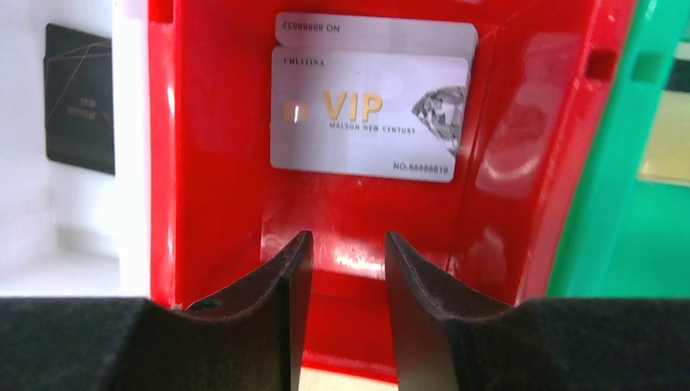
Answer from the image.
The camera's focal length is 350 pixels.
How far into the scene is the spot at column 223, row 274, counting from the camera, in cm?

Somewhere near 14.1 cm.

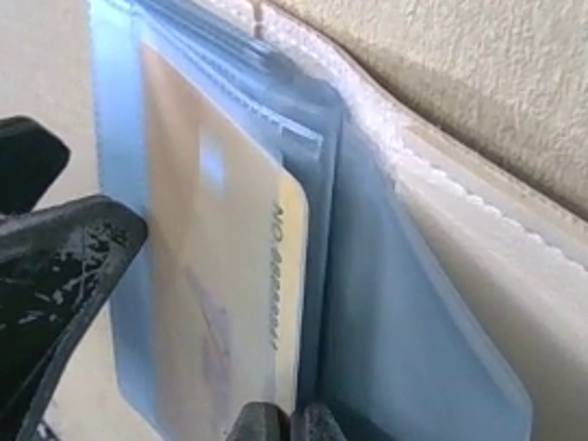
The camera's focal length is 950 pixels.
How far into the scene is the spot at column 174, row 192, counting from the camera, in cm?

Somewhere near 16.4 cm.

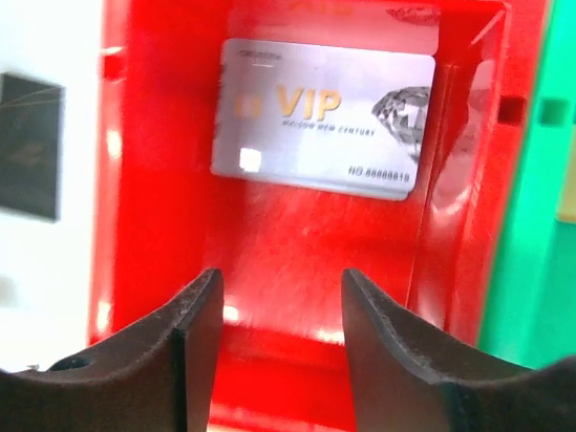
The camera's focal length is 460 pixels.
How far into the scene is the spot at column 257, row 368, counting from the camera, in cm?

Somewhere near 21.9 cm.

